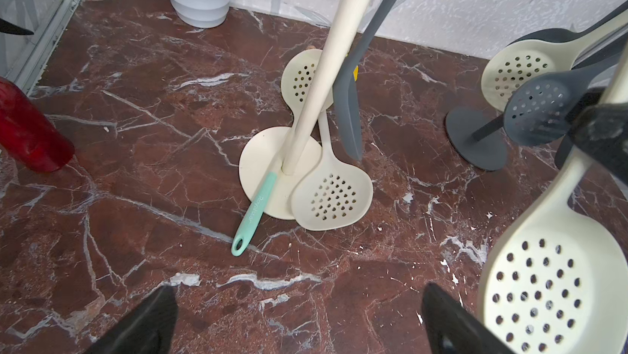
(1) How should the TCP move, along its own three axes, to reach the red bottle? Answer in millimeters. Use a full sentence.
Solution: Relative to the gripper's fingertips, the red bottle is positioned 268 millimeters to the left, 16 millimeters up and 161 millimeters forward.
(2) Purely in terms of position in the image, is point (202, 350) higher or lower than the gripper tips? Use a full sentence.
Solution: In the image, point (202, 350) appears lower than the gripper tips.
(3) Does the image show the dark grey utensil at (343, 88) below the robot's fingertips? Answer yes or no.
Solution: No.
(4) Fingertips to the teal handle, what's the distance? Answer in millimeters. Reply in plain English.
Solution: Straight-line range from the fingertips to the teal handle: 230 millimeters.
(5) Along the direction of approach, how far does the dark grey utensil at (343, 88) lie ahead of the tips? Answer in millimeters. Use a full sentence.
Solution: The dark grey utensil at (343, 88) lies ahead of the gripper tips, along the gripper axis, by 163 millimeters.
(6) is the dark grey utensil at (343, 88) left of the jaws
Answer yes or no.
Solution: no
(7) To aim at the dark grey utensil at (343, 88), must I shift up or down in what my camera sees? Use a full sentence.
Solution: To face the dark grey utensil at (343, 88) head-on, the arm should shift in its camera frame up.
